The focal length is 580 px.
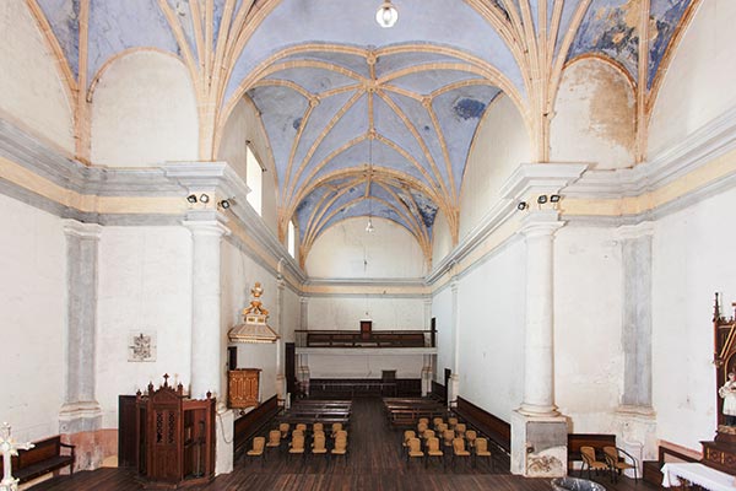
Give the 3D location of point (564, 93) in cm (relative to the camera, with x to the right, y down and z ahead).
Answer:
(377, -290, 1108)

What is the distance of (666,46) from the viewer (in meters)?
10.1

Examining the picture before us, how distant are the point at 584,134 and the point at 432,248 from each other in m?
16.3

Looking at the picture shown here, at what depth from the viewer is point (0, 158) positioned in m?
8.41

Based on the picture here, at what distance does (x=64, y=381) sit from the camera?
10258 millimetres

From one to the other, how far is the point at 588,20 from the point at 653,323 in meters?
5.54

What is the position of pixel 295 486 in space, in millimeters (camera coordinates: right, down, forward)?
(-1228, 4056, 9727)

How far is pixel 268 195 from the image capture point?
55.0 ft

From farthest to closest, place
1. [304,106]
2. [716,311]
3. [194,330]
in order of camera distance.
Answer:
[304,106]
[194,330]
[716,311]

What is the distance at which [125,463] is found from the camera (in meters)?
10.6

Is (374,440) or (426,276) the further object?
(426,276)

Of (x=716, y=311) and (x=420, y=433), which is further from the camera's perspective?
(x=420, y=433)

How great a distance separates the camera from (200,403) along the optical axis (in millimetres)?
9828

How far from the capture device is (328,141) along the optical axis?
1748 centimetres

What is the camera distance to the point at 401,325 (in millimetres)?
28156

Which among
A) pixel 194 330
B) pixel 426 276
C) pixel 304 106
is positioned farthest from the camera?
pixel 426 276

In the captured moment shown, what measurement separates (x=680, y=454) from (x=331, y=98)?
1123 cm

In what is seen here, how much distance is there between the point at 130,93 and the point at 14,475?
694cm

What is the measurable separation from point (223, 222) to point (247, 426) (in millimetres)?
5392

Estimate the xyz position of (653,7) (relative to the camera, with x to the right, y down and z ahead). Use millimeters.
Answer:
(4908, -4084, 9945)

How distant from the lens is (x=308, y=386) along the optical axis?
26.5 metres

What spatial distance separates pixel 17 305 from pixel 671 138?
11.1 metres

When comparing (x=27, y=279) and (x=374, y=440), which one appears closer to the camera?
(x=27, y=279)
